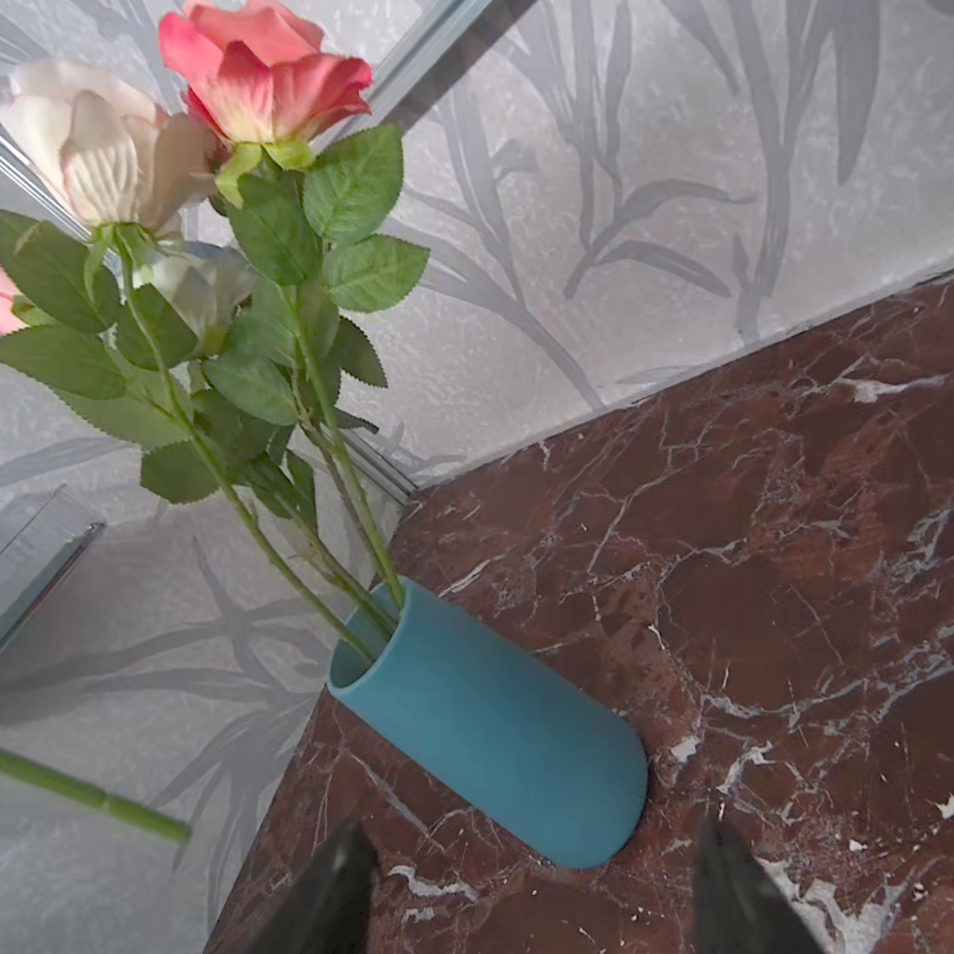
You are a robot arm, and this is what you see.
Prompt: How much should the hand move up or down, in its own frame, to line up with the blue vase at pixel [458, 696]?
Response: down: 17.6 centimeters

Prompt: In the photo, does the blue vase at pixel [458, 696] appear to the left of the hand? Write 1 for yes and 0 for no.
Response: 1

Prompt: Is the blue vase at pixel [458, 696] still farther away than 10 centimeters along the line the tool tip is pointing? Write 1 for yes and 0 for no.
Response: 1

